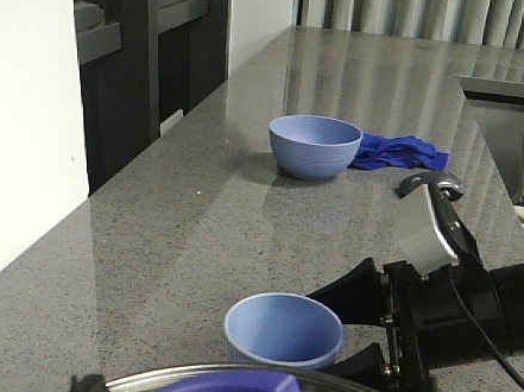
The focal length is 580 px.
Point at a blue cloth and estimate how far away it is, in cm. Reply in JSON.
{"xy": [378, 151], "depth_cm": 99.0}
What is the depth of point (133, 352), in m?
0.520
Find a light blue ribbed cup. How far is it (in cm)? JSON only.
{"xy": [283, 329], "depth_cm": 44.1}
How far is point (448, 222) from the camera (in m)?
0.352
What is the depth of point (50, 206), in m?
0.691
